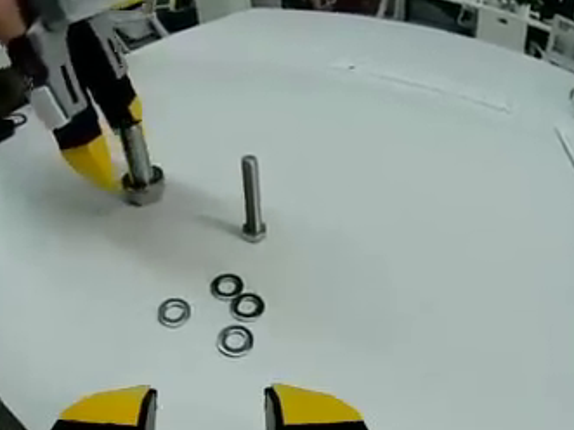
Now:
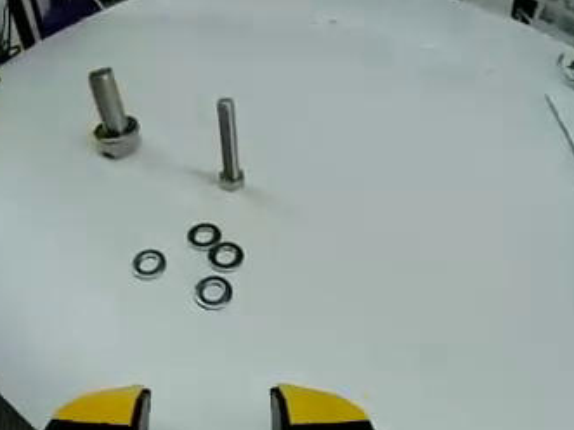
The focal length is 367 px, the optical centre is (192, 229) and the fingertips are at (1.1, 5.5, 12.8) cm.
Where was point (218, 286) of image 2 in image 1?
[240, 335]
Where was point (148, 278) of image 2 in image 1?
[173, 326]
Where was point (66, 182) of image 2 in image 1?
[93, 229]
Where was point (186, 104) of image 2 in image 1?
[211, 152]
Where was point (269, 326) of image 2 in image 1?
[288, 373]
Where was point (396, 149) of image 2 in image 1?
[412, 197]
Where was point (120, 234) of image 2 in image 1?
[145, 284]
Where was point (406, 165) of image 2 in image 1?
[422, 212]
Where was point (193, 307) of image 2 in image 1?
[216, 355]
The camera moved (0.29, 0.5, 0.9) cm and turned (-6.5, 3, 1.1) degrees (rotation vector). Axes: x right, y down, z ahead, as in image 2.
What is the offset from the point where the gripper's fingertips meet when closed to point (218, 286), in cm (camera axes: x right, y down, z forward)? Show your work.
In image 1: (240, 335)
Lens distortion: small
Without the rotation = (240, 335) rotated by (6.5, -3, -1.1) degrees = (221, 290)
Disparity in y = 290 - 286 = 4 px, too small to triangulate
Depth by eye ≈ 19.1 cm
Right of the camera = (x - centre x) · depth / focal length = (218 - 192) · 19.1 / 367 = 1.4 cm
Down from the camera = (y - centre y) · depth / focal length = (286 - 229) · 19.1 / 367 = 3.0 cm
Offset = (right, down, depth) - fingertips = (1.4, 3.0, 19.1) - (1.1, 5.5, 12.8) = (0.3, -2.5, 6.3) cm
Between the fingers? no
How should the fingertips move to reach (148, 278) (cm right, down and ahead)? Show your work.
In image 1: (173, 326)
Lens distortion: small
Without the rotation = (173, 326) rotated by (6.5, -3, -1.1) degrees = (156, 283)
Disparity in x = 156 - 148 = 8 px, too small to triangulate
Depth by eye ≈ 20.0 cm
Right of the camera = (x - centre x) · depth / focal length = (148 - 192) · 20.0 / 367 = -2.4 cm
Down from the camera = (y - centre y) · depth / focal length = (278 - 229) · 20.0 / 367 = 2.7 cm
Offset = (right, down, depth) - fingertips = (-2.4, 2.7, 20.0) - (1.1, 5.5, 12.8) = (-3.5, -2.8, 7.2) cm
Between the fingers? no
